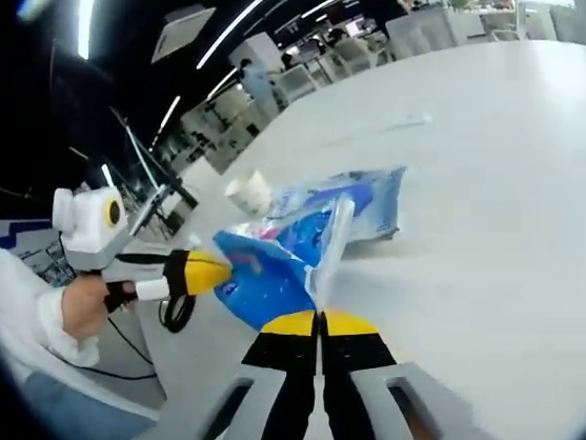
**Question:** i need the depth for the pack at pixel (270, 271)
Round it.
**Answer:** 0.17m.

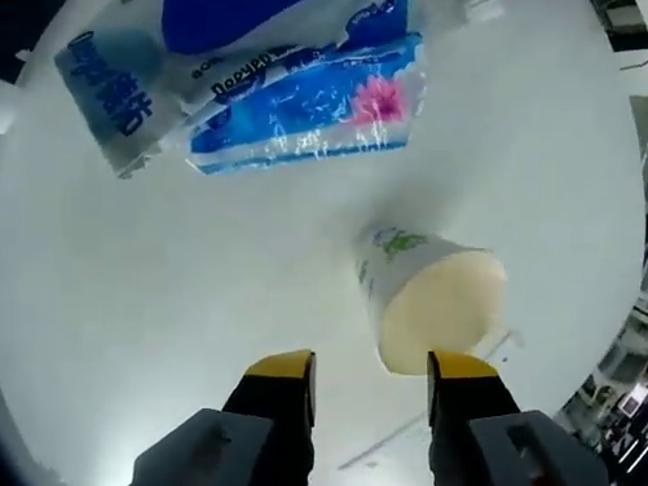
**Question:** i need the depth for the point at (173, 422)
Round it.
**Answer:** 0.21m.

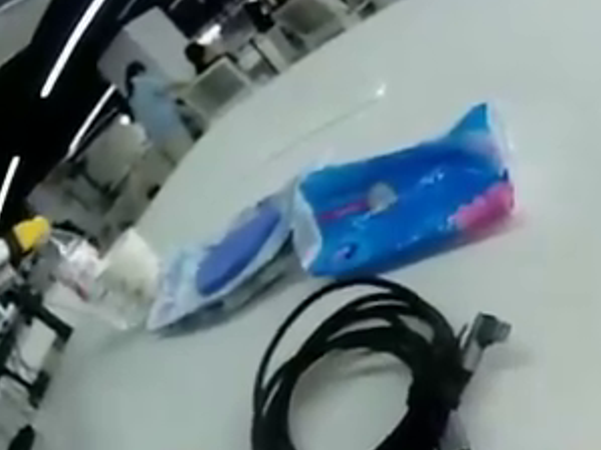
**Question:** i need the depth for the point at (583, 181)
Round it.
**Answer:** 0.17m.

